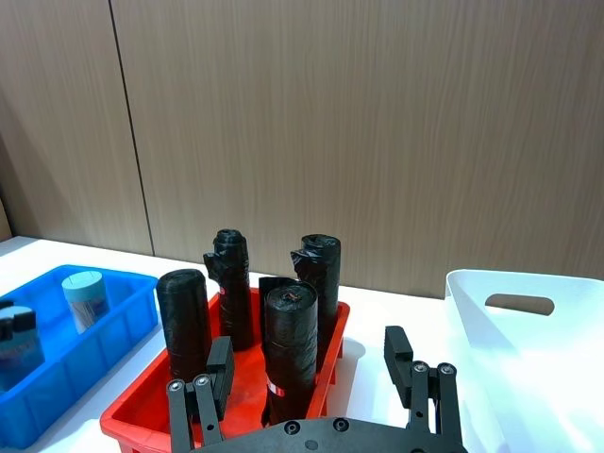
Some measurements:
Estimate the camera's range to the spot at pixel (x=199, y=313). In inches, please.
Roughly 13.8 inches
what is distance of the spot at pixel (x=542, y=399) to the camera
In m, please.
Roughly 0.411 meters
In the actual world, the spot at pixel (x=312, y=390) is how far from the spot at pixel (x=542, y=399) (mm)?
Roughly 271 millimeters
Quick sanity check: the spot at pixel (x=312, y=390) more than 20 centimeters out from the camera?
Yep
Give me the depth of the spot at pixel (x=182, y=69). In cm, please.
Roughly 61.2 centimeters
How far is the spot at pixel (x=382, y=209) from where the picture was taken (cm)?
Roughly 58.5 centimeters
